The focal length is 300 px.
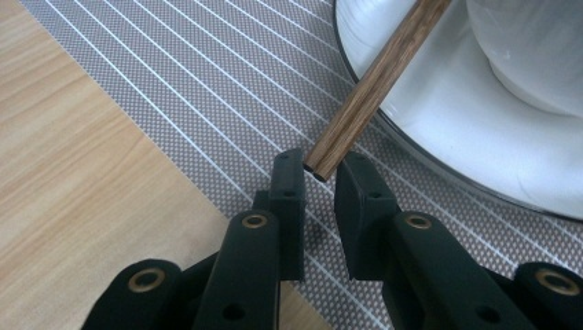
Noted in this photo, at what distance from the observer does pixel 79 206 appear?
0.424ft

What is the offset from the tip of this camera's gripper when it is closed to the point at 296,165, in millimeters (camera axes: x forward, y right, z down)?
(-20, -8, -7)

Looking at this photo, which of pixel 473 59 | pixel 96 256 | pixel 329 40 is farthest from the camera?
pixel 329 40

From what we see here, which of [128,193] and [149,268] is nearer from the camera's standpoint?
[149,268]

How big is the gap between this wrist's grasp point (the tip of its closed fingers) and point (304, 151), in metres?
0.026

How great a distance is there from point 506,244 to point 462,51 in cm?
9.2

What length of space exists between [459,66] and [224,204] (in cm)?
12.8

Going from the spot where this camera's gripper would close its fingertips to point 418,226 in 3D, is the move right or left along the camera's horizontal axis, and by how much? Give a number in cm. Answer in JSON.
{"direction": "right", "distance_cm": 2.0}

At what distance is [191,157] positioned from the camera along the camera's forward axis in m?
0.137

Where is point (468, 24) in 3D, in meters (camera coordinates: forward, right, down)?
(0.154, 0.092, -0.073)

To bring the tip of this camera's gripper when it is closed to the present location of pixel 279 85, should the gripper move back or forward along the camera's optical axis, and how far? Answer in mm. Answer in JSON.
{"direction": "forward", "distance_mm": 38}

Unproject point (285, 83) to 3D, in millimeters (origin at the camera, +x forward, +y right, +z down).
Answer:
(153, -3, -42)

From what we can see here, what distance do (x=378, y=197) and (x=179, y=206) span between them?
87 mm

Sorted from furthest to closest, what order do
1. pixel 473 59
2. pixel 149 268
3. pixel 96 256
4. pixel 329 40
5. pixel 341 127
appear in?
pixel 329 40, pixel 473 59, pixel 96 256, pixel 341 127, pixel 149 268

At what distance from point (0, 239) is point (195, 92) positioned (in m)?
0.104

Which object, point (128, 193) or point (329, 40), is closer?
point (128, 193)

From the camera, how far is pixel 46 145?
0.144 meters

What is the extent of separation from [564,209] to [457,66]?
77 millimetres

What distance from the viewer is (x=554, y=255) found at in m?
0.113

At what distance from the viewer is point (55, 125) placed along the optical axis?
0.148 meters

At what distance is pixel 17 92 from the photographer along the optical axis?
0.158 metres

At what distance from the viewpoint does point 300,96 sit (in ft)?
0.488

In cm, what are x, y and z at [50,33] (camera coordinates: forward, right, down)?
(17.6, -14.3, -7.8)

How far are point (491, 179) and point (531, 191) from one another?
14 mm

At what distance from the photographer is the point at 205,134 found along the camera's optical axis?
14.2 cm

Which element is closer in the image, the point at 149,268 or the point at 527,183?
the point at 149,268

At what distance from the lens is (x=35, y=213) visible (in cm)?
12.9
